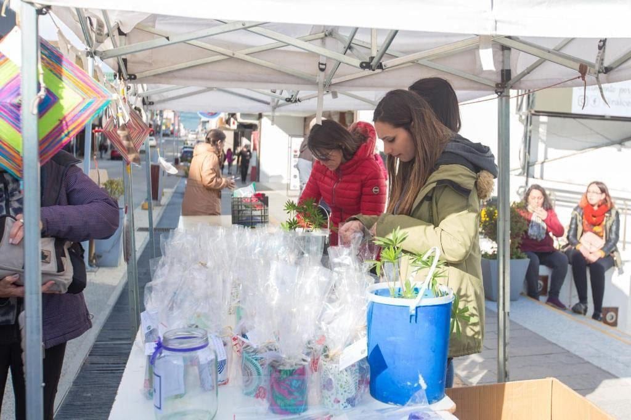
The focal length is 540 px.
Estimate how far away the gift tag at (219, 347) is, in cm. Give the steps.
Endpoints: (212, 334), (224, 360)
Real size ≈ 9.1 cm
Size in the image = √((224 - 212)² + (360 - 334)²) = 29 px
Depth = focal length · real size / size in the image = 540 · 9.1 / 29 = 169.4 cm
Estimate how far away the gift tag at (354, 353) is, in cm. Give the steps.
Endpoints: (366, 336), (338, 369)
Real size ≈ 12.5 cm
Size in the image = √((366 - 338)² + (369 - 336)²) = 43 px
Depth = focal length · real size / size in the image = 540 · 12.5 / 43 = 157.0 cm
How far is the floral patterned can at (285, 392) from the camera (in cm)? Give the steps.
Endpoints: (280, 364), (280, 415)
Real size ≈ 14.7 cm
Size in the image = 415 - 364 = 51 px
Depth = focal length · real size / size in the image = 540 · 14.7 / 51 = 155.6 cm
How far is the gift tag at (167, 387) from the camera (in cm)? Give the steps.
Endpoints: (166, 356), (165, 411)
Real size ≈ 15.7 cm
Size in the image = √((166 - 165)² + (411 - 356)²) = 55 px
Depth = focal length · real size / size in the image = 540 · 15.7 / 55 = 154.1 cm
